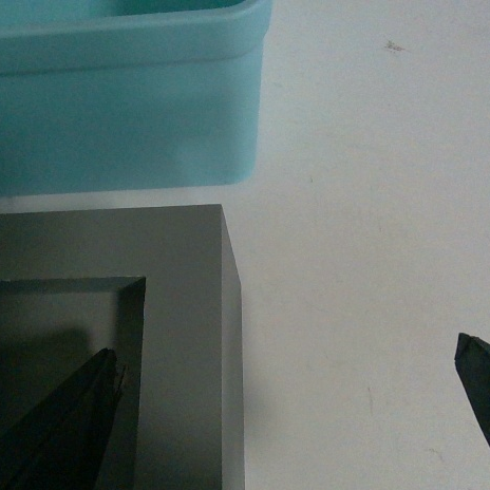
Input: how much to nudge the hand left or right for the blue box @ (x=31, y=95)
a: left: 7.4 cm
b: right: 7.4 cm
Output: a
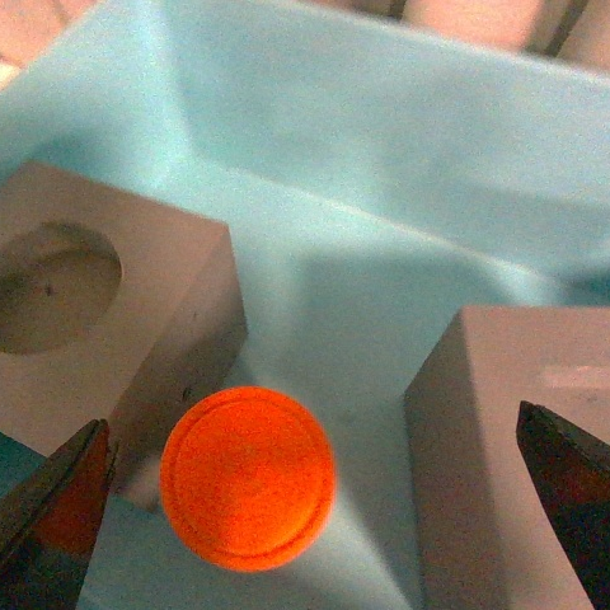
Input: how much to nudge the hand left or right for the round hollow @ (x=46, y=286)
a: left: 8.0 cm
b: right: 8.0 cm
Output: a
